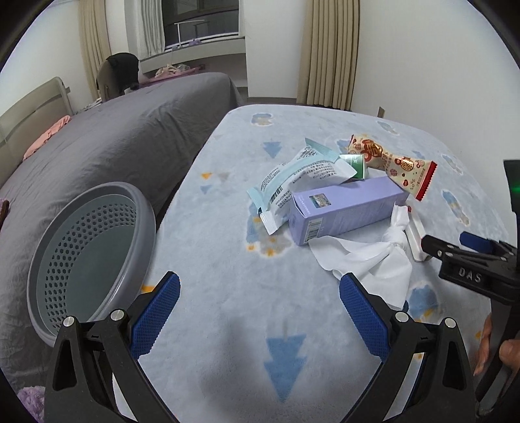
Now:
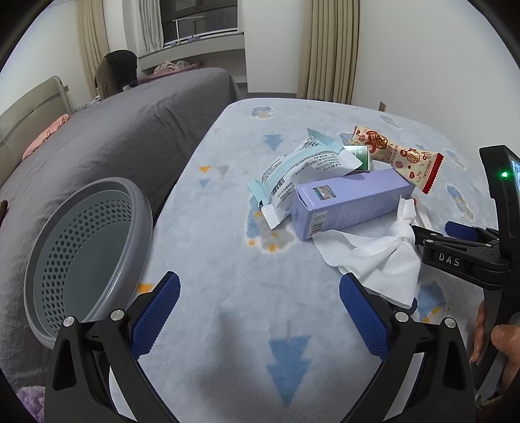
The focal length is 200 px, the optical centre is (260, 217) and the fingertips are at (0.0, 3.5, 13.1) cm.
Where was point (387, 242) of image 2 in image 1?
[381, 247]
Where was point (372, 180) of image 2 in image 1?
[367, 188]
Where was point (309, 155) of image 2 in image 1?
[306, 164]
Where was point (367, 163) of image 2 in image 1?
[361, 172]
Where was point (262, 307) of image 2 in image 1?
[260, 307]
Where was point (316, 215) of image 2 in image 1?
[312, 222]
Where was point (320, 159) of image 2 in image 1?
[317, 169]
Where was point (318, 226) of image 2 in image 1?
[314, 232]
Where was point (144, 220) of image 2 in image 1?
[147, 224]
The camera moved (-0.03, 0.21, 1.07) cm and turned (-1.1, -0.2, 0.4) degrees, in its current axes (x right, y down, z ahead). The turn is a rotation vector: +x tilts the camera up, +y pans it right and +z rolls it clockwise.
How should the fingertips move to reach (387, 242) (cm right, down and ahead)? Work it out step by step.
Match in image 1: (381, 247)
Lens distortion: too large to triangulate
Depth by eye ≈ 15.2 cm
Right of the camera ≈ 11.4 cm
Down from the camera ≈ 2.2 cm
From the fingertips = (right, down, depth) − fingertips = (11.4, 2.2, 15.2) − (0.0, 3.5, 13.1) = (11.4, -1.3, 2.1) cm
Is that point where the fingertips would close? no
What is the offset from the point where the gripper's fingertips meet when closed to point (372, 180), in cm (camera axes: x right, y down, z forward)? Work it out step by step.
Match in image 1: (367, 188)
Lens distortion: too large to triangulate
Depth by eye ≈ 17.6 cm
Right of the camera ≈ 11.2 cm
Down from the camera ≈ -3.7 cm
From the fingertips = (right, down, depth) − fingertips = (11.2, -3.7, 17.6) − (0.0, 3.5, 13.1) = (11.2, -7.2, 4.5) cm
Is that point where the fingertips would close? no
